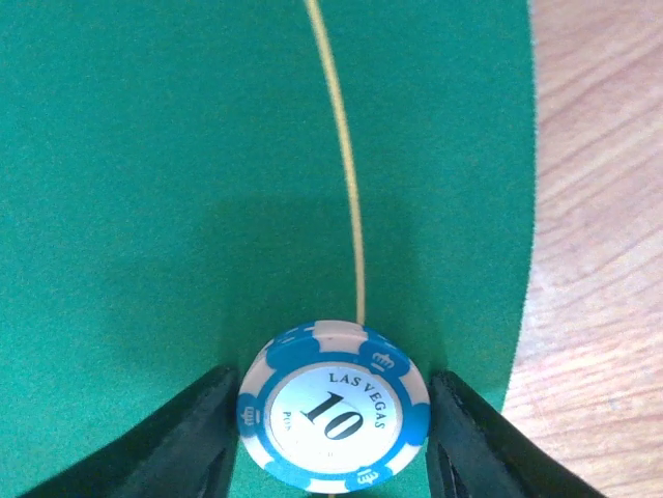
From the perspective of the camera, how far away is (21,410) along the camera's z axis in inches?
3.87

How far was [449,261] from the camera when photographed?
8.6 cm

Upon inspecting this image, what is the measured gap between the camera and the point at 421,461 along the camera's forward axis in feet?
0.334

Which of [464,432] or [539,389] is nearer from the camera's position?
[464,432]

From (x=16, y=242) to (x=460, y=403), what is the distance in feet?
0.314

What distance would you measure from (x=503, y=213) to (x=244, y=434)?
7.0cm

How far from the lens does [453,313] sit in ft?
0.295

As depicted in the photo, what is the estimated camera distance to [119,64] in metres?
0.074

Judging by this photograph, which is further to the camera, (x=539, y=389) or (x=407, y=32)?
(x=539, y=389)

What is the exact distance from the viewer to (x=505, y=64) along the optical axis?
74 mm

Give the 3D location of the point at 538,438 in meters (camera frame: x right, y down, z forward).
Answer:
(0.053, 0.049, 0.103)

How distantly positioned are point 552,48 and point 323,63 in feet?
0.139

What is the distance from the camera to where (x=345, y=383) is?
8.0 centimetres

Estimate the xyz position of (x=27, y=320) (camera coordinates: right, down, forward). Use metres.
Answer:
(-0.069, 0.016, 0.090)

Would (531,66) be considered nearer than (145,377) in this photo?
Yes

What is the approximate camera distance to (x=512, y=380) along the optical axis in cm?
9.7

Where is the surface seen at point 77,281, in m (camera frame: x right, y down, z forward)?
(-0.055, 0.007, 0.088)

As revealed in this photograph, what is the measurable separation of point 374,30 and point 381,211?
0.033 metres

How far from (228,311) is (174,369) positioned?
0.068 ft

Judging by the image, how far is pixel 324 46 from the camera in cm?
7.3
